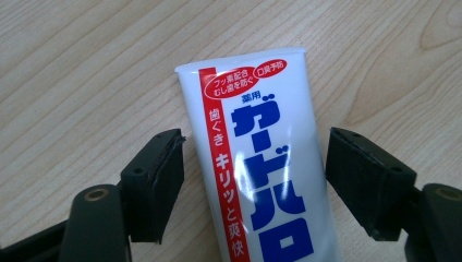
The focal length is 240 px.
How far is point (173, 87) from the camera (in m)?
0.12
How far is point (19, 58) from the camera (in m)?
0.12
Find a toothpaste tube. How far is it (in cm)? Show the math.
Position in the image: (245, 91)
Edges: (203, 172), (320, 152)
Span in the image = sqrt((320 - 203)**2 + (172 - 152)**2) = 119 px
True span ~ 4.5 cm
Distance from the camera = focal length * true span / span in the image = 240 * 4.5 / 119 = 9.1 cm
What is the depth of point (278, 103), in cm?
9.8
